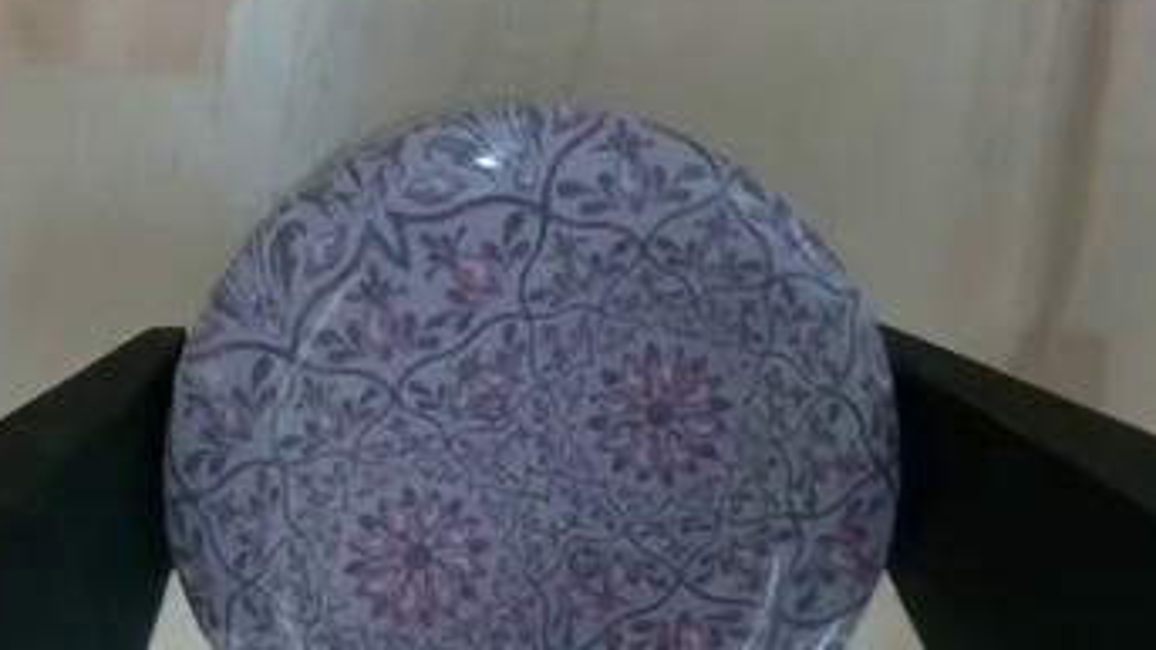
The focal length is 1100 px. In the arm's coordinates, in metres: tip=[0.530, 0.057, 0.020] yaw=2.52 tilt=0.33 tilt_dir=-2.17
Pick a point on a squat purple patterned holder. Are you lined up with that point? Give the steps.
Squat purple patterned holder: at (537, 439)
Where the gripper would land: (539, 393)
Gap right in the picture ≈ -0.001 m
Gap up in the picture ≈ 0.000 m
Picture right, in the arm's axes = (cos(yaw), sin(yaw)) = (cos(2.52), sin(2.52)) = (-0.813, 0.582)
Picture up, in the arm's axes = (-sin(yaw), cos(yaw)) = (-0.582, -0.813)
Move = gap right × picture right + gap up × picture up = -0.001 × (-0.813, 0.582) + 0.000 × (-0.582, -0.813) = (0.001, -0.001) m
Target = tip + move = (0.530, 0.057) + (0.001, -0.001) = (0.531, 0.056) m
Length of the move = √(0.001² + (-0.001)²) = 0.001 m
Lined up (within 0.02 m)? 0.001 < 0.02, so yes
